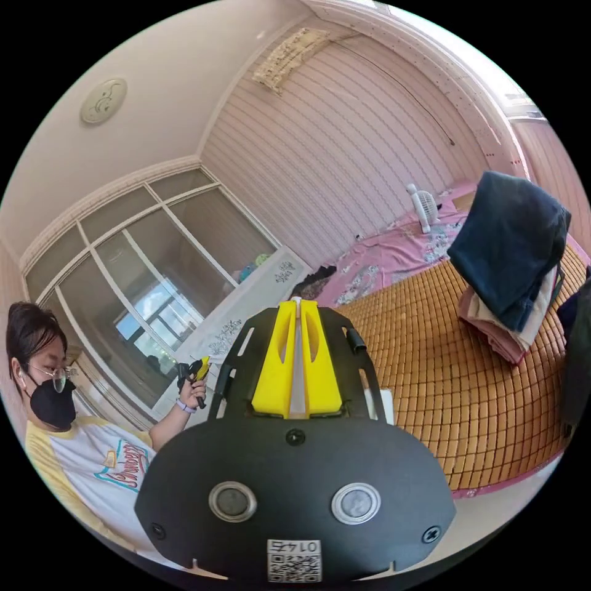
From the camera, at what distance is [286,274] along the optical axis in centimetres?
198.6

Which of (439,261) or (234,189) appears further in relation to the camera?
(234,189)

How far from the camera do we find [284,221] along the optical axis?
200.4 centimetres

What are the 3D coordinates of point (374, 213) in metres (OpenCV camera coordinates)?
(0.786, -0.895, 1.512)

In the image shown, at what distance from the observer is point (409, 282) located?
67.6 centimetres

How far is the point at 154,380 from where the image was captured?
108.2 centimetres

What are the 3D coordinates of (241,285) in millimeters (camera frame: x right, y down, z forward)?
(-541, -163, 1621)

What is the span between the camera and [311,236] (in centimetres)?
198.1

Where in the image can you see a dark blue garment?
(507,259)

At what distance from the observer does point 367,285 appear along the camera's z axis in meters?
0.958

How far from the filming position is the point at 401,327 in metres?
0.546

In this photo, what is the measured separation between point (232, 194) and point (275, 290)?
1.464 m

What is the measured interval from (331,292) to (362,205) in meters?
1.023

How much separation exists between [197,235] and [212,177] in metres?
1.008

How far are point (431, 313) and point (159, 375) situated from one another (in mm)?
1840

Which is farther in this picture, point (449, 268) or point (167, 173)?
point (167, 173)

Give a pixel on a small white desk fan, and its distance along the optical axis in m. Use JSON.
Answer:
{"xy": [423, 207], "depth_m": 0.764}

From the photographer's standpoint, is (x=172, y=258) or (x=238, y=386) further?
(x=172, y=258)

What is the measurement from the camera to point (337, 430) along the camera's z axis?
4.5 centimetres
